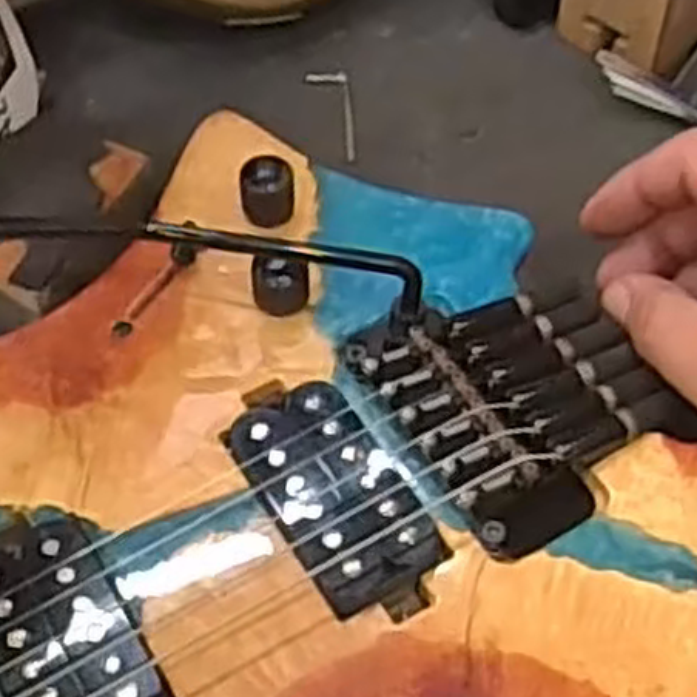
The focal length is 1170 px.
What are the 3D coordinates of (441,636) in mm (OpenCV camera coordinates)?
(25, 77, 311)

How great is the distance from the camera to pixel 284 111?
49.2 centimetres

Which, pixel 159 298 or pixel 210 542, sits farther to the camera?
pixel 159 298

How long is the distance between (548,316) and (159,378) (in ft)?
0.40

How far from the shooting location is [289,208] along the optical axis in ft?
1.30

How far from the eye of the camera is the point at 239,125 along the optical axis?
1.391 ft

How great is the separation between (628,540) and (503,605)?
0.04 metres

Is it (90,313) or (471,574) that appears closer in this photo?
(471,574)

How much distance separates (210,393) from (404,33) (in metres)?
0.23

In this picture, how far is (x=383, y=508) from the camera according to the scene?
325 millimetres

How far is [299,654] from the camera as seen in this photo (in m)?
0.31

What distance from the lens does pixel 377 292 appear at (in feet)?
1.24

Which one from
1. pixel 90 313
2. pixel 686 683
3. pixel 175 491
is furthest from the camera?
pixel 90 313

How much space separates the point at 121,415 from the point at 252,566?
6.6 centimetres

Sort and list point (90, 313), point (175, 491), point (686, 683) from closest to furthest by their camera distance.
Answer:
point (686, 683) → point (175, 491) → point (90, 313)

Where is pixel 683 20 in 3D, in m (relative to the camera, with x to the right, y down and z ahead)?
(0.138, -0.135, 0.480)

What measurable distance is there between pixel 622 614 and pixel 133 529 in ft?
0.45

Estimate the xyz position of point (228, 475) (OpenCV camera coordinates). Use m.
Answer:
(-0.034, 0.037, 0.337)

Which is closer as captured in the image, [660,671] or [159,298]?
[660,671]

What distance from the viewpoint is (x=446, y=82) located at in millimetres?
498

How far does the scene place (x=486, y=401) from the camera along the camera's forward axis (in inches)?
13.47

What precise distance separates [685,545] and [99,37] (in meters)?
0.34

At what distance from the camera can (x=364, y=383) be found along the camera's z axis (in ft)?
1.15
